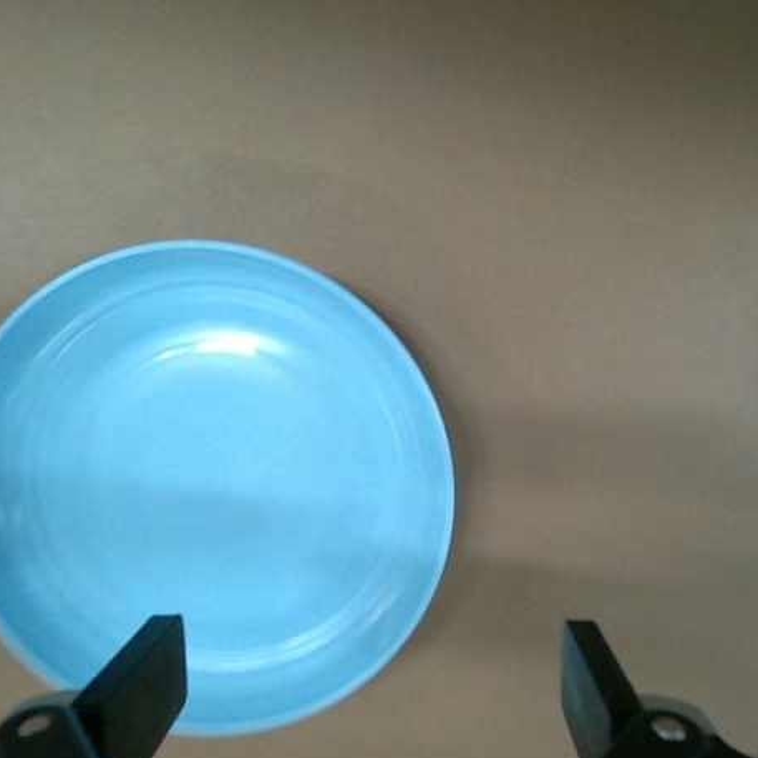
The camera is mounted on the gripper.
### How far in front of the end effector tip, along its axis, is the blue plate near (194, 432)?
About 10.9 cm.

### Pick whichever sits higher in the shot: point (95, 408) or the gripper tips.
Point (95, 408).

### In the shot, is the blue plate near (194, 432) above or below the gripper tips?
Above.

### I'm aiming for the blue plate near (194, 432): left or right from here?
Left.

